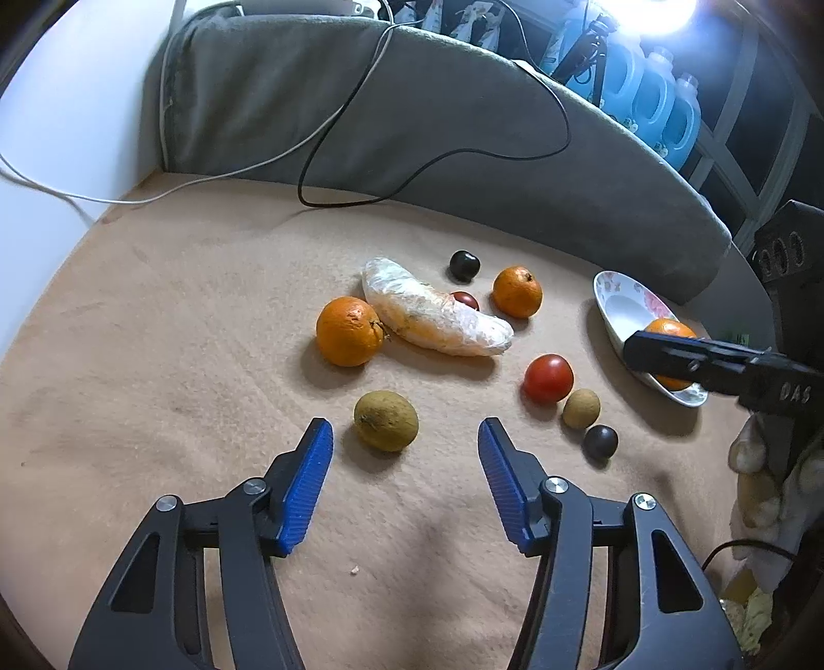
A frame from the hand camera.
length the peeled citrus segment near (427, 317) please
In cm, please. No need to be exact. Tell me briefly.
The longest visible dimension of the peeled citrus segment near (427, 317) is 10 cm.

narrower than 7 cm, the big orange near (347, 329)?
yes

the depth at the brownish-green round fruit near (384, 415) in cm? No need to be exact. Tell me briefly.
Looking through the camera, the brownish-green round fruit near (384, 415) is about 13 cm away.

